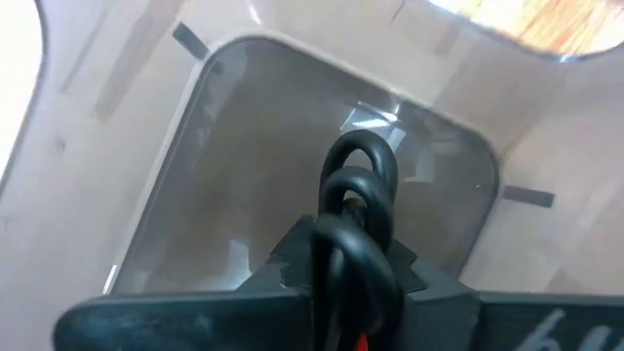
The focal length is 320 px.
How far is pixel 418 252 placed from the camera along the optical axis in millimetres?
117

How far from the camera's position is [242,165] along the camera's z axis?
0.368 ft

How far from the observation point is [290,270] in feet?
0.223

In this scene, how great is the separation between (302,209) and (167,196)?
49 mm

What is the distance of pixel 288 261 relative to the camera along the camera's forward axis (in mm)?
72

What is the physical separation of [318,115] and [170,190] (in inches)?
2.33

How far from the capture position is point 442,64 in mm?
111

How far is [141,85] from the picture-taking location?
0.357 feet

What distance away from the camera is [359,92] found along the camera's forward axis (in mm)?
111

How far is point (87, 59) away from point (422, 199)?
12.8cm

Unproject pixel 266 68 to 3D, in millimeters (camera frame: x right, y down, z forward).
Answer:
(-16, -38, 110)

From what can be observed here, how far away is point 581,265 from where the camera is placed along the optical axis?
119 millimetres

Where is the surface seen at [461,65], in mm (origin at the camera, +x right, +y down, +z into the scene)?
(53, -40, 112)

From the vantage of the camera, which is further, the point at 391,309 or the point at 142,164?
the point at 142,164

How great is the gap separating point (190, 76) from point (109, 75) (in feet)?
0.092

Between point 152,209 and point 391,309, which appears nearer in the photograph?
point 391,309
